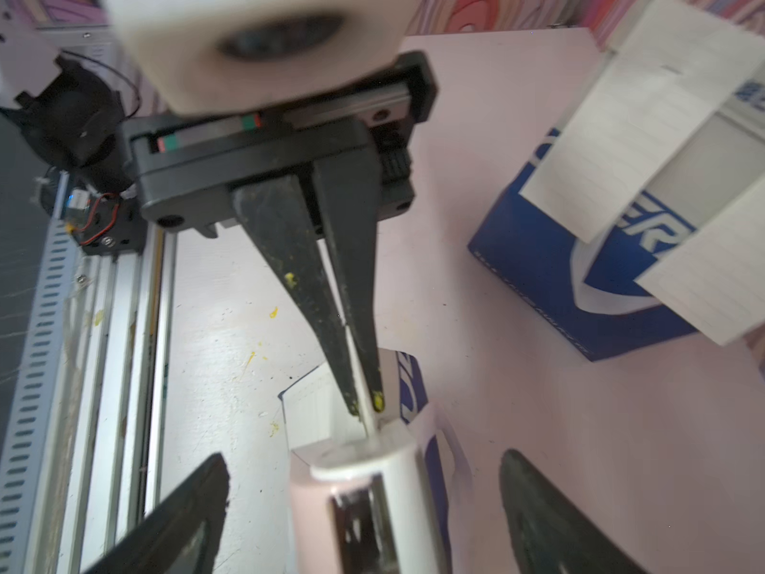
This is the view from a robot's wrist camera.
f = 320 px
Moving straight along its axis, the tool tip reaches the level of the CHEER bag near <568, 277> after 9 in.
The left/right displacement of the CHEER bag near <568, 277> relative to the tool tip is 8 in to the right.
